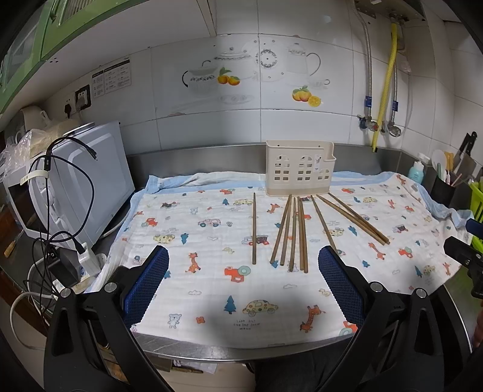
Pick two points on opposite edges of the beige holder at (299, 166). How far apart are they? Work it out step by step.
Actual span ≈ 15.5 cm
Edge pixels: (300, 140), (300, 195)
Span in pixels = 195 - 140 = 55 px
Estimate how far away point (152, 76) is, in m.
0.44
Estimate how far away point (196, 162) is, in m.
0.57
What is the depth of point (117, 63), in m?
0.39
